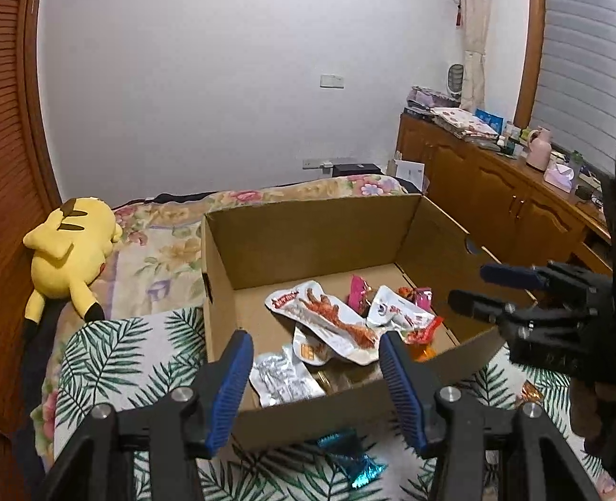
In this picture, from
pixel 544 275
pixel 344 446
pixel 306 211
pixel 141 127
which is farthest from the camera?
pixel 141 127

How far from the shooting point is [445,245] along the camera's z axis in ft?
1.175

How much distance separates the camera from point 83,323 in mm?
531

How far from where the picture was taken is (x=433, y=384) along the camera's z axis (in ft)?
0.254

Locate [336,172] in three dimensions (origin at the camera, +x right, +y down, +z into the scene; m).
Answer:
(0.205, -0.566, 2.069)

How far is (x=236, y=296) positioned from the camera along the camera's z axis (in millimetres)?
383

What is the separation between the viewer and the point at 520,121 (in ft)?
4.451

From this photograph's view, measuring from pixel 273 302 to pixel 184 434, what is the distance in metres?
0.312

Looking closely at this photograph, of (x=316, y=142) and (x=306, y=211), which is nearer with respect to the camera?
(x=306, y=211)

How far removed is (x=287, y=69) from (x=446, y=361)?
1856 mm

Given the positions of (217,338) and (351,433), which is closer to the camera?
(217,338)

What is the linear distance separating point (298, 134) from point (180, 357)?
182.8 cm

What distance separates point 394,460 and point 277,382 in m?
0.143

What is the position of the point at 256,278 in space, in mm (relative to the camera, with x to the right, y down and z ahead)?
(-70, 38, 390)

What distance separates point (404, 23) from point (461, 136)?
978mm

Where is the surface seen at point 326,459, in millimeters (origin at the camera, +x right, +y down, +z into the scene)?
(16, 193, 218)

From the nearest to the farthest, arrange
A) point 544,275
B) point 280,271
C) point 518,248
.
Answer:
point 544,275 < point 280,271 < point 518,248

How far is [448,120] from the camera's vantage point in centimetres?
148.9

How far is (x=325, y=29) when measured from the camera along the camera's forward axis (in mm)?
1455

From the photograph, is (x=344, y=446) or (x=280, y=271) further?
(x=280, y=271)

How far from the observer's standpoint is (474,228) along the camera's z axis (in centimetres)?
153.0

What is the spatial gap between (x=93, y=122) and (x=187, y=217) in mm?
1133

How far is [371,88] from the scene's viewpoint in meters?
1.805
